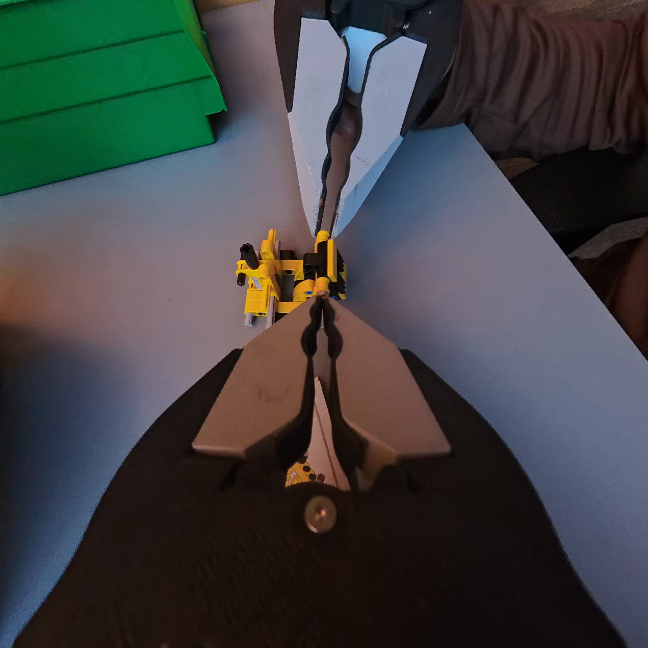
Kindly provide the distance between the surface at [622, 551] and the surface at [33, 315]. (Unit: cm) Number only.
37.9
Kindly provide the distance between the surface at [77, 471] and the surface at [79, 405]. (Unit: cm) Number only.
3.8
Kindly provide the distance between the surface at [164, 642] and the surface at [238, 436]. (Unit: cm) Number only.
3.4
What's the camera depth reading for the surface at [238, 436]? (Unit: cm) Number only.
6.7
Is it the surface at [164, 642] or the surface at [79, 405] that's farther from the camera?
surface at [79, 405]
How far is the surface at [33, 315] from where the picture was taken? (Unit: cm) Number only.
19.0
